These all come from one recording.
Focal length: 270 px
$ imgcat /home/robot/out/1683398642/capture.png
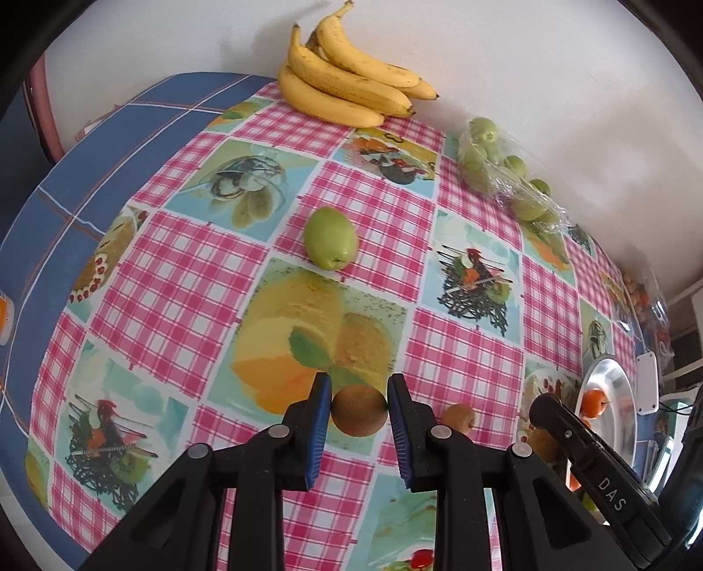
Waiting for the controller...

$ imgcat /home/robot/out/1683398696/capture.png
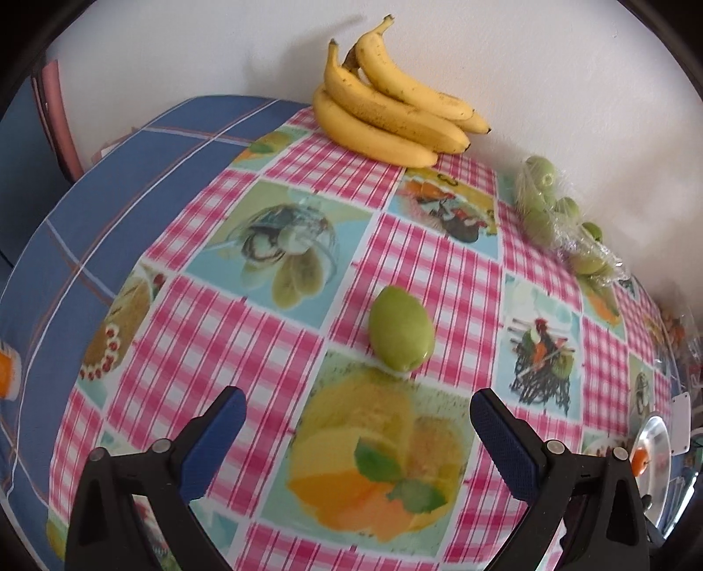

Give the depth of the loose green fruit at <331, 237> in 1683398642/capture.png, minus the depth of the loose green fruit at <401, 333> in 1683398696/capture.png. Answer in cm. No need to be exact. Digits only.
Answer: 3
